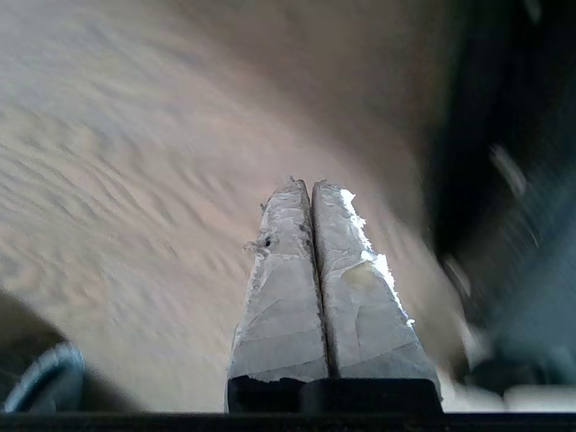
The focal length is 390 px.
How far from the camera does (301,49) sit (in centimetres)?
25.5

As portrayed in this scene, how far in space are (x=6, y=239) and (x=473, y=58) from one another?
0.458m

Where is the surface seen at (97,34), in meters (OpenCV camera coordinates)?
(-0.139, -0.132, 0.277)

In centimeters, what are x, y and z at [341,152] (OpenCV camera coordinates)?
(3.8, -4.6, 28.3)

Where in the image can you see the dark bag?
(550, 179)

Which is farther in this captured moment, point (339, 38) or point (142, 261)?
point (142, 261)

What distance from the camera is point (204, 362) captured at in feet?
1.415

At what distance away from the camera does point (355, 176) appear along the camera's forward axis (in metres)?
0.290

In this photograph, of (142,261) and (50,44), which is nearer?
(50,44)

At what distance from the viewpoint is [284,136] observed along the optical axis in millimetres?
286

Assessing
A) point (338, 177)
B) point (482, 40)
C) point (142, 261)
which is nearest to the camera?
point (482, 40)

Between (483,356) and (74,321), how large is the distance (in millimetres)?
434

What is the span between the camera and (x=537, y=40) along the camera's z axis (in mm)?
227

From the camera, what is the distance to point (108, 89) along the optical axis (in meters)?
0.295

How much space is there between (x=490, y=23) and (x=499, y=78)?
3.3 cm

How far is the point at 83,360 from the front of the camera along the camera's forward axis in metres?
0.479

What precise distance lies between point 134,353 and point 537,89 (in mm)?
461

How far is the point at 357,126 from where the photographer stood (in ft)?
0.893
